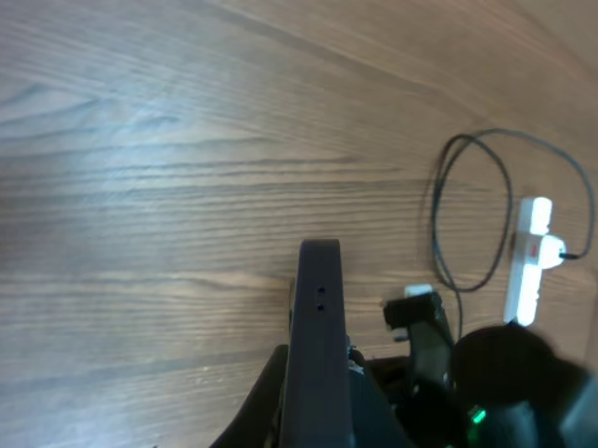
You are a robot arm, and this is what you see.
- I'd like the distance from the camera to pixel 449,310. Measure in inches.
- 21.3 inches
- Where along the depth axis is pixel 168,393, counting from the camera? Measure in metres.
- 0.337 metres
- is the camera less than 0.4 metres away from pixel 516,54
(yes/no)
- no
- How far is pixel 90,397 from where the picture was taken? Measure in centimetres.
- 30.4 centimetres
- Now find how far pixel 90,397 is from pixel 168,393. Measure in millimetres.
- 58 millimetres
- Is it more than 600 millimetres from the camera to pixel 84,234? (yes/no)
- no
